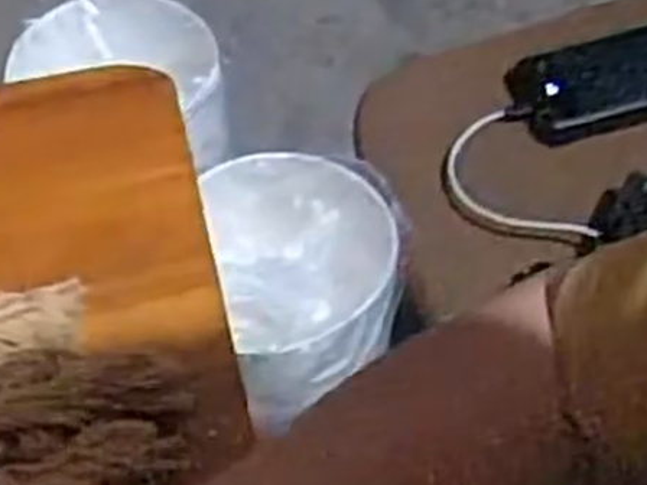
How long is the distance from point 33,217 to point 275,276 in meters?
0.326

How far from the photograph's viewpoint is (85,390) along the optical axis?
38.7 cm

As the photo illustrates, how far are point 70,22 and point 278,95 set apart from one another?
642 millimetres

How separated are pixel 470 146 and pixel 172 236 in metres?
0.448

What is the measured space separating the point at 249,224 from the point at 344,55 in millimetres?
753

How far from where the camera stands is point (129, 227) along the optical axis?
0.479 metres

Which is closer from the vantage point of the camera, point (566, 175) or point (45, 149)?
point (45, 149)

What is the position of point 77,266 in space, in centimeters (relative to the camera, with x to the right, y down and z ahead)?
(-10.3, 1.0, 47.1)

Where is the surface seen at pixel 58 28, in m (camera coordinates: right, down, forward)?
(-0.212, -0.172, 0.900)

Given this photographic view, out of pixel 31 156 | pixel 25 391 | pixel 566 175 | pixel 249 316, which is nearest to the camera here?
pixel 25 391

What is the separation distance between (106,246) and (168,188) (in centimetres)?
3.7

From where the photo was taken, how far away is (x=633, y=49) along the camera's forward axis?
0.903 m

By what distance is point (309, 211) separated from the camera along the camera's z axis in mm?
829

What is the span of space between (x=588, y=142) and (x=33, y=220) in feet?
1.718

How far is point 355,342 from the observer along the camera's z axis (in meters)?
0.794

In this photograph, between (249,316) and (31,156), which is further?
(249,316)

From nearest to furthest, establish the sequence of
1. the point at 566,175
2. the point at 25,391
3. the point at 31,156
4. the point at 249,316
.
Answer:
the point at 25,391, the point at 31,156, the point at 249,316, the point at 566,175

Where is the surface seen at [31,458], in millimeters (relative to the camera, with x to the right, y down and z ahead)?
(-95, 70, 366)

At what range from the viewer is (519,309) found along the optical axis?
40.3 centimetres

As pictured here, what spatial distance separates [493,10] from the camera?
5.092 ft

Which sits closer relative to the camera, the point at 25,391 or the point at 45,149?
the point at 25,391

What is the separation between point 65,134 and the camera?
0.497 meters

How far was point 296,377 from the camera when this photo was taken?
2.558 ft
